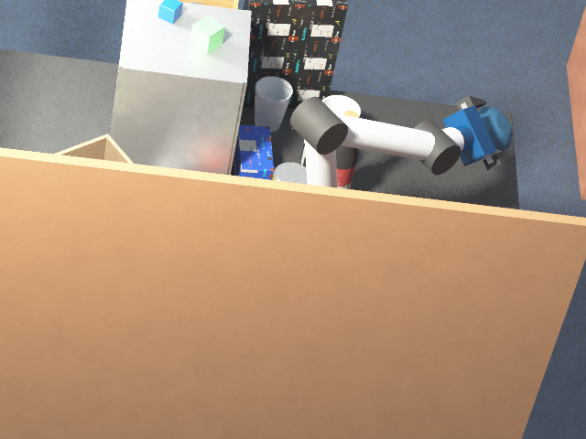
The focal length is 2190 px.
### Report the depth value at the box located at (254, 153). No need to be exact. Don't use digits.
four hundred thirty-one centimetres

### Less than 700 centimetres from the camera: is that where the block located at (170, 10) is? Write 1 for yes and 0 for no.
1

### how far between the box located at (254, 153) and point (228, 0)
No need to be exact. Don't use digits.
thirty-one centimetres

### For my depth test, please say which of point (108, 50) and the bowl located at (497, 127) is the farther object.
point (108, 50)

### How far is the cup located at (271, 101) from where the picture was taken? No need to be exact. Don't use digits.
four hundred thirty-nine centimetres

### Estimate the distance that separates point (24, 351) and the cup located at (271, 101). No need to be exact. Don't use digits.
seventy-five centimetres

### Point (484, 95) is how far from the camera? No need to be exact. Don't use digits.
six hundred seven centimetres

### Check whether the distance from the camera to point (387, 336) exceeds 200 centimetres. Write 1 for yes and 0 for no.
1

